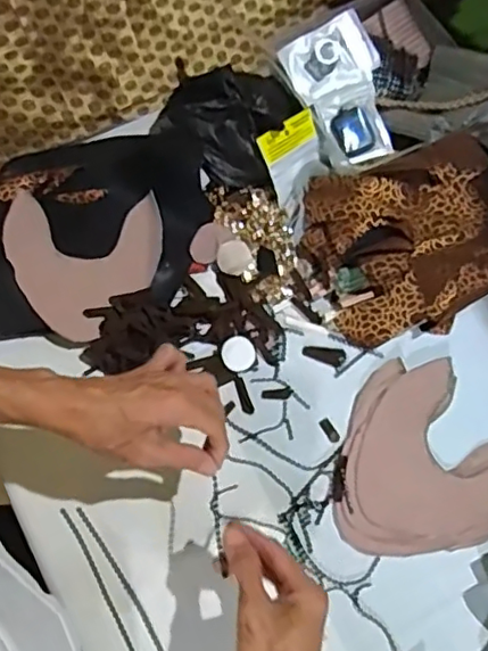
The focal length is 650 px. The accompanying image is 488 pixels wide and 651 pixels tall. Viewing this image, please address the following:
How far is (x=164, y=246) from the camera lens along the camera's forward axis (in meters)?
0.710

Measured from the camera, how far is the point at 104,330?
0.657 m

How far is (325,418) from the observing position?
2.214 feet

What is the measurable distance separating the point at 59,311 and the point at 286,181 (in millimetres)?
273

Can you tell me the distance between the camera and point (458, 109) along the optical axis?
2.346ft

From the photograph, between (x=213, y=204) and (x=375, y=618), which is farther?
(x=213, y=204)

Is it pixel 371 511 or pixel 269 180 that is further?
pixel 269 180

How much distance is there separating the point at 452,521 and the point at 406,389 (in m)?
0.134

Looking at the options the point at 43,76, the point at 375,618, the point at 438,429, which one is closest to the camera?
the point at 375,618

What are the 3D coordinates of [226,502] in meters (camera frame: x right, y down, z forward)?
(-0.017, 0.173, 0.636)

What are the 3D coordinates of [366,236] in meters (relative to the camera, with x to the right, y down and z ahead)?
(0.124, -0.091, 0.673)

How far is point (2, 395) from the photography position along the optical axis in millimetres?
439

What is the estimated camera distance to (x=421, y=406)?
681 millimetres

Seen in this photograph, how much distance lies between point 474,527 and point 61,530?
39.5 centimetres

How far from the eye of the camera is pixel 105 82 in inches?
31.82

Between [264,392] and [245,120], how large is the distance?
288 millimetres

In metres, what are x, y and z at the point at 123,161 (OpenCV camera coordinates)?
(-0.135, -0.183, 0.721)

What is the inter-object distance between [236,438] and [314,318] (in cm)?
15.7

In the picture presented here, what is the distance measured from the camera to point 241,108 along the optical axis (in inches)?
27.42

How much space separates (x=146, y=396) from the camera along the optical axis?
0.488m

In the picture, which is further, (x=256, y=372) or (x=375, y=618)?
(x=256, y=372)

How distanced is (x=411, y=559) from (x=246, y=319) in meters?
0.287

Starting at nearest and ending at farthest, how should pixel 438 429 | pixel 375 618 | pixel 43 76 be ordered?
1. pixel 375 618
2. pixel 438 429
3. pixel 43 76
